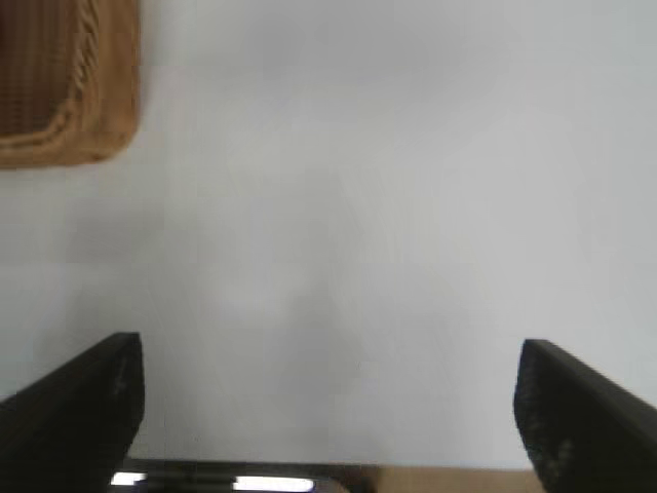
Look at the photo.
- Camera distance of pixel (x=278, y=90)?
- approx. 344 millimetres
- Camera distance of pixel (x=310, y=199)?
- approx. 339 millimetres
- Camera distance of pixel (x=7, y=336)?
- approx. 331 millimetres
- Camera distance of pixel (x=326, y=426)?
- approx. 316 millimetres
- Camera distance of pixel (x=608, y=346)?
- approx. 320 millimetres
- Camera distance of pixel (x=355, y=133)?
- approx. 343 millimetres
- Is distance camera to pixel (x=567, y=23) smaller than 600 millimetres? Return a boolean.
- true
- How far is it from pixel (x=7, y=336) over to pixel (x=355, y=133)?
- approx. 253 millimetres
